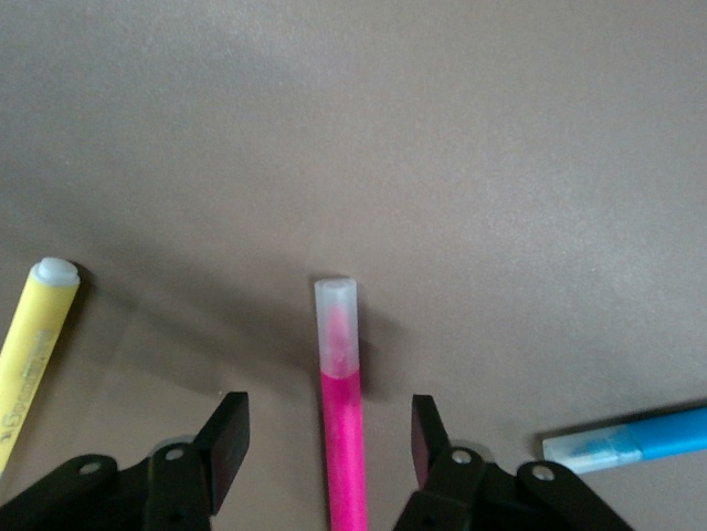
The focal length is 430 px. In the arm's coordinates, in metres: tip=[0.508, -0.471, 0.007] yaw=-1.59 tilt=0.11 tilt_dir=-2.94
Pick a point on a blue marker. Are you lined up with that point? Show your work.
Blue marker: pixel (674, 434)
Going straight down, the gripper lands at: (330, 424)
Error right in the image ≈ 0.142 m
Error up in the image ≈ -0.011 m
Image right, in the arm's axes = (cos(yaw), sin(yaw)) = (cos(-1.59), sin(-1.59)) = (-0.019, -1.000)
Image up, in the arm's axes = (-sin(yaw), cos(yaw)) = (1.000, -0.019)
Move = error right × image right + error up × image up = 0.142 × (-0.019, -1.000) + (-0.011) × (1.000, -0.019) = (-0.014, -0.142) m
Target = tip + move = (0.508, -0.471) + (-0.014, -0.142) = (0.494, -0.613) m
Length of the move = √((-0.014)² + (-0.142)²) = 0.143 m
Lined up (within 0.02 m)? 0.143 ≥ 0.02, so no
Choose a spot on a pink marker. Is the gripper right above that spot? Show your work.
Pink marker: pixel (335, 293)
Going straight down, the gripper lands at: (330, 424)
Error right in the image ≈ 0.004 m
Error up in the image ≈ 0.053 m
Image right, in the arm's axes = (cos(yaw), sin(yaw)) = (cos(-1.59), sin(-1.59)) = (-0.019, -1.000)
Image up, in the arm's axes = (-sin(yaw), cos(yaw)) = (1.000, -0.019)
Move = error right × image right + error up × image up = 0.004 × (-0.019, -1.000) + 0.053 × (1.000, -0.019) = (0.053, -0.005) m
Target = tip + move = (0.508, -0.471) + (0.053, -0.005) = (0.561, -0.476) m
Length of the move = √(0.053² + (-0.005)²) = 0.053 m
Lined up (within 0.02 m)? 0.053 ≥ 0.02, so no
